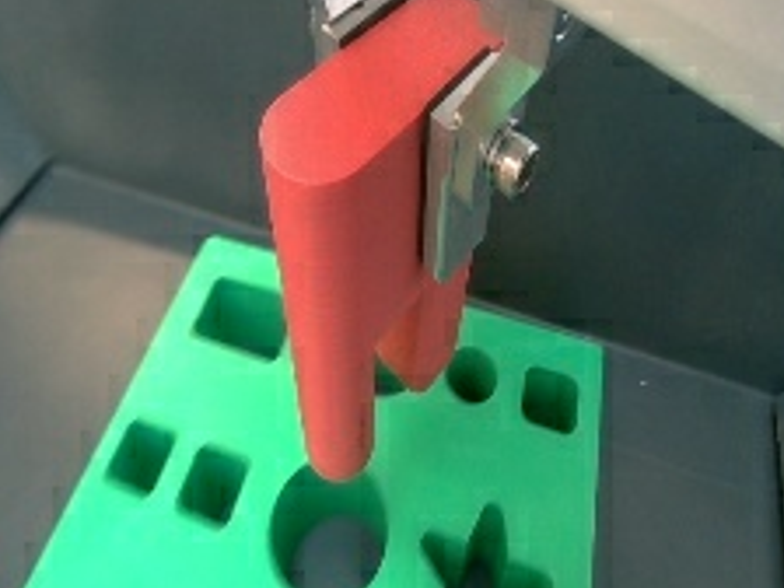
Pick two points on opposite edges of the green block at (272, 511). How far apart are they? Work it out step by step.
True size ≈ 23.6 cm
Edge pixels: (70, 501), (594, 527)
Size in pixels = √((594 - 70)² + (527 - 501)²) = 525 px
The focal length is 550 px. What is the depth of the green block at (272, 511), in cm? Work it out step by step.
Depth = focal length × true size / size in pixels = 550 × 23.6 / 525 = 24.7 cm
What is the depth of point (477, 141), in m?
0.108
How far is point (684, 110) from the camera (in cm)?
27.6
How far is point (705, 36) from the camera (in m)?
0.067
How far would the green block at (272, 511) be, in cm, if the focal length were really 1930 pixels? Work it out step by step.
Depth = focal length × true size / size in pixels = 1930 × 23.6 / 525 = 86.8 cm
